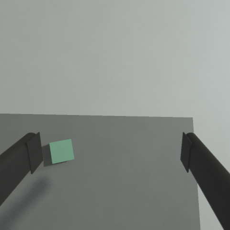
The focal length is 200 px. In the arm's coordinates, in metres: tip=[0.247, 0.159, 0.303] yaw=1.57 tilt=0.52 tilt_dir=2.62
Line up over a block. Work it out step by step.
Block: at (61, 151)
Going straight down, the gripper lands at: (85, 145)
Gap right in the picture ≈ -0.041 m
Gap up in the picture ≈ -0.009 m
Picture right, in the arm's axes = (cos(yaw), sin(yaw)) = (cos(1.57), sin(1.57)) = (0.001, 1.000)
Picture up, in the arm's axes = (-sin(yaw), cos(yaw)) = (-1.000, 0.001)
Move = gap right × picture right + gap up × picture up = -0.041 × (0.001, 1.000) + (-0.009) × (-1.000, 0.001) = (0.009, -0.041) m
Goal = tip + move = (0.247, 0.159) + (0.009, -0.041) = (0.256, 0.118) m
Distance to move = √(0.009² + (-0.041)²) = 0.042 m
Lined up to begin with (within 0.02 m)? 0.042 ≥ 0.02, so no
